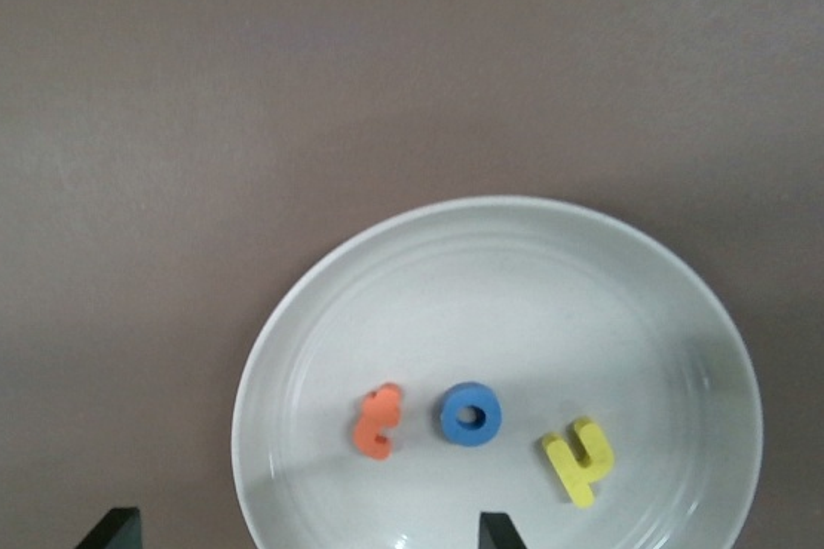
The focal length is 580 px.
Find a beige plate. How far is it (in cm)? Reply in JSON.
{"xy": [364, 275], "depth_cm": 21.8}
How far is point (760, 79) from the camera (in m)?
0.204
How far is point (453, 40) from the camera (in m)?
0.209
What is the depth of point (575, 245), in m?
0.207
